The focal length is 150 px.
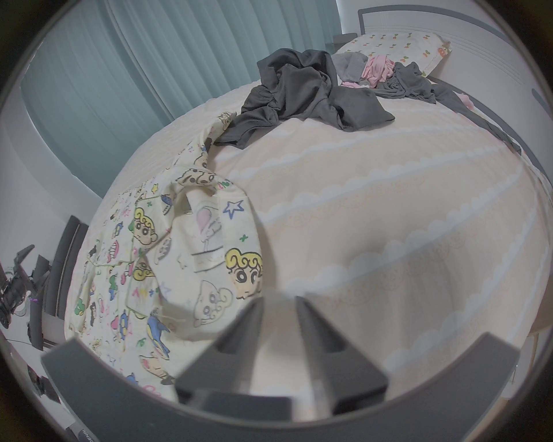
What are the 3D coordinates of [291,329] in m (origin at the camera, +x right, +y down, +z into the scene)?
(0.011, 0.079, 0.094)

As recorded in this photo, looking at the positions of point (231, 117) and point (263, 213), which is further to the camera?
point (231, 117)

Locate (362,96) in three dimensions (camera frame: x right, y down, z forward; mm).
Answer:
(134, -192, 167)

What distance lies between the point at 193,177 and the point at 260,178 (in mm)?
84

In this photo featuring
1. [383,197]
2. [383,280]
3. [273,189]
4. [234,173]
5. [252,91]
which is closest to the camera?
[383,280]

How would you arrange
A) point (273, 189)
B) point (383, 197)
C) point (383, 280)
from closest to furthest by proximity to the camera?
point (383, 280)
point (383, 197)
point (273, 189)

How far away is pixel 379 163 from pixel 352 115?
3.68 inches

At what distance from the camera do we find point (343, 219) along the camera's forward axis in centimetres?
12.7

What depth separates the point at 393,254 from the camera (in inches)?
3.92

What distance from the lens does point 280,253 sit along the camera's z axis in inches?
5.03

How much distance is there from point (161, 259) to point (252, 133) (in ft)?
0.805

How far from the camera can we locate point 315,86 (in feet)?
0.654

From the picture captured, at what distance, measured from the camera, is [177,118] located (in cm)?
82.4

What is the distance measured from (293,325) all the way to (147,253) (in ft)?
0.692

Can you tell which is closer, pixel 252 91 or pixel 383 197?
pixel 383 197

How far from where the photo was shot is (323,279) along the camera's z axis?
0.352 feet

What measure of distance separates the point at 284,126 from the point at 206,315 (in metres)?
0.297

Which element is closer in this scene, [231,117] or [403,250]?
[403,250]

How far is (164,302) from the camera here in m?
0.127

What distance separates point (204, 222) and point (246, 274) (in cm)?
8.6

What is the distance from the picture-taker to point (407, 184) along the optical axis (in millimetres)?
124

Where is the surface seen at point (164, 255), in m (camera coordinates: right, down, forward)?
(-0.145, 0.045, 0.163)

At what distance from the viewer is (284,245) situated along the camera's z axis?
13.1cm
